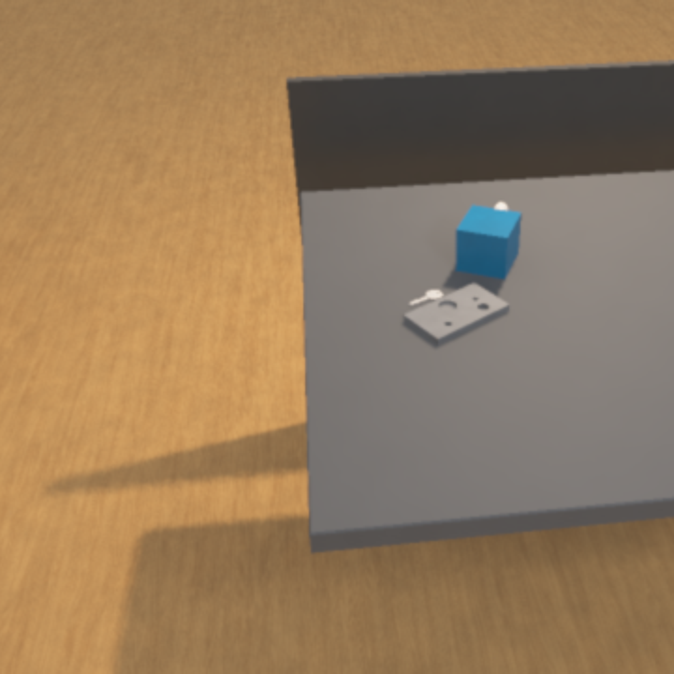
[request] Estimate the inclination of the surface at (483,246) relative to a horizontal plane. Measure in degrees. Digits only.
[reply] 90
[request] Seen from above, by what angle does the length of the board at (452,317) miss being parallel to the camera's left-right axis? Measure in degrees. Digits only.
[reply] 34
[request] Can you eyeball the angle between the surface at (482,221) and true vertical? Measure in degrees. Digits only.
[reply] 90
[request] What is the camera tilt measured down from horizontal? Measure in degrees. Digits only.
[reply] 35
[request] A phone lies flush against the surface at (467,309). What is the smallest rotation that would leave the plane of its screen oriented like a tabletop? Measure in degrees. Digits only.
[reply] 0
